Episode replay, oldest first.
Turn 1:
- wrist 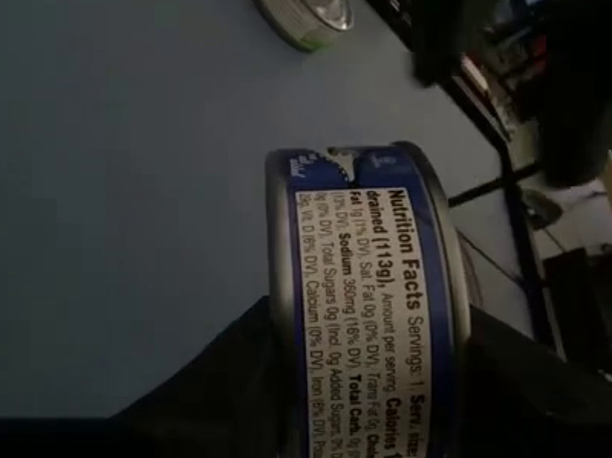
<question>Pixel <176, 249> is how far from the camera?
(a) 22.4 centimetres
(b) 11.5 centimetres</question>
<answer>a</answer>
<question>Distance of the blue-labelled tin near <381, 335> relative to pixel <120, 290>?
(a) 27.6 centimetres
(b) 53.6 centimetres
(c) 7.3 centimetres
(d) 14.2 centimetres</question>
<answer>d</answer>
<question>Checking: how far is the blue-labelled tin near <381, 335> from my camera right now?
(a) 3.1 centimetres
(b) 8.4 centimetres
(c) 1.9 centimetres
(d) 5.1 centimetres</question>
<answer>b</answer>
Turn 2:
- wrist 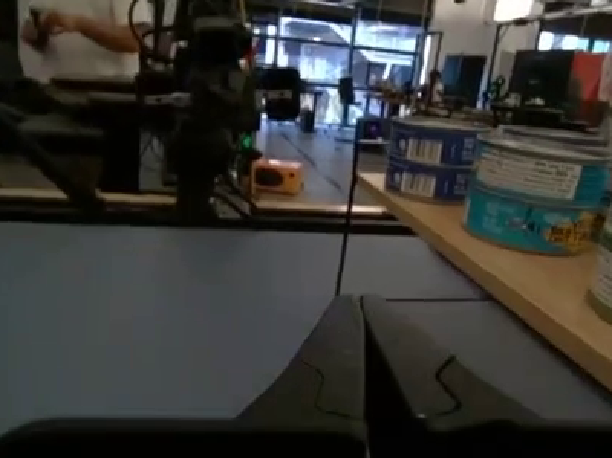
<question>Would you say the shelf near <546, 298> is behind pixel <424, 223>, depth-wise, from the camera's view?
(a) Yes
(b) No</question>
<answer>b</answer>
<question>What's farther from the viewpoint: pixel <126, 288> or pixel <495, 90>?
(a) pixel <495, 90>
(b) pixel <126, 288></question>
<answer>a</answer>
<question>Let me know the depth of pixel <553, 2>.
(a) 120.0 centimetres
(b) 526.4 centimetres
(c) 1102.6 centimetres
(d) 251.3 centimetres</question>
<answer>b</answer>
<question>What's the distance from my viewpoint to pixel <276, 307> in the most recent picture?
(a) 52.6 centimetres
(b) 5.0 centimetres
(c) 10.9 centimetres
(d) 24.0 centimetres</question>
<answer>a</answer>
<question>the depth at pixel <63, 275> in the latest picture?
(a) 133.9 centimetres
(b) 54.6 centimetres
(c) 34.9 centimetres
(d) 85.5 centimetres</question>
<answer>b</answer>
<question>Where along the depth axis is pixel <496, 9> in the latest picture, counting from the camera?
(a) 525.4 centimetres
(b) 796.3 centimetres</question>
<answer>a</answer>
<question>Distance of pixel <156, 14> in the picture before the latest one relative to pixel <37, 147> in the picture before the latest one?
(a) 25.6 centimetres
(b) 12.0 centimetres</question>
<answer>b</answer>
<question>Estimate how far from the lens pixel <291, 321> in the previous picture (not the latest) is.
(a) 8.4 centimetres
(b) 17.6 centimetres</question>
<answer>a</answer>
